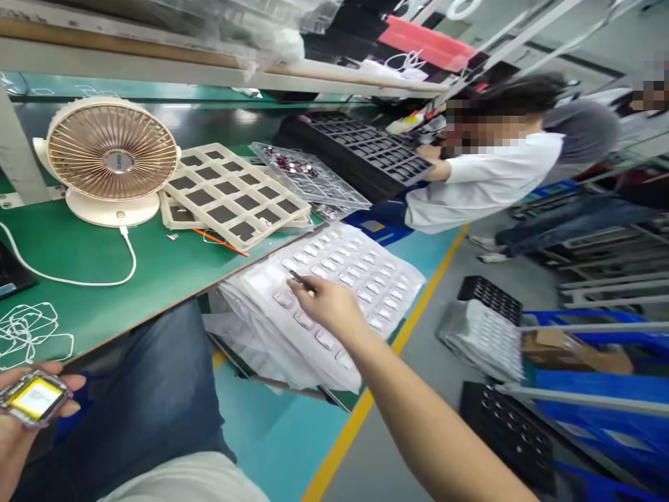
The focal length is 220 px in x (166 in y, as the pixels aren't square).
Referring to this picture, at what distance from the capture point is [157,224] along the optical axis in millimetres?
299

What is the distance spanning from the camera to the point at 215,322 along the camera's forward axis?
2.762 feet

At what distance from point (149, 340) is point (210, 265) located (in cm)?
24.5

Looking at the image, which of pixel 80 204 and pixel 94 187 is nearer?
pixel 94 187

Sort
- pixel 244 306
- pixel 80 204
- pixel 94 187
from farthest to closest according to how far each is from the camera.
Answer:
pixel 244 306, pixel 80 204, pixel 94 187

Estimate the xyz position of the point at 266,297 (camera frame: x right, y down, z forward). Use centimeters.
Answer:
(-11.5, 13.0, 48.0)

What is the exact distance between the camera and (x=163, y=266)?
272 millimetres

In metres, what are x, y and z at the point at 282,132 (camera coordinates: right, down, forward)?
(-0.136, -0.528, 0.793)

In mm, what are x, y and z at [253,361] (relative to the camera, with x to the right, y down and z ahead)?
(-270, 591, 904)

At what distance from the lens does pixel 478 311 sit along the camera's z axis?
7.760 feet

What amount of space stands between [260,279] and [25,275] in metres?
0.421

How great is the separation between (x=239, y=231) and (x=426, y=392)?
0.354 m

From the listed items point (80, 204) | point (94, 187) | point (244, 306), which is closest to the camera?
point (94, 187)

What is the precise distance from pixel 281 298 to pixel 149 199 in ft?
1.241

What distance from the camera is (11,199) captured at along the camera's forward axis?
0.136 meters

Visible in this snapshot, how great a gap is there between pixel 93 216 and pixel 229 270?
25.3cm

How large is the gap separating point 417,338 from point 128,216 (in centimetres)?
202.6

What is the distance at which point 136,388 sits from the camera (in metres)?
0.284

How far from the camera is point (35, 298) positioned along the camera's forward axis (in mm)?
128

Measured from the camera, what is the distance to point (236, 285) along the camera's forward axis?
467 mm

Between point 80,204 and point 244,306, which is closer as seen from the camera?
point 80,204

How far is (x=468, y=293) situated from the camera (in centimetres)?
271.6
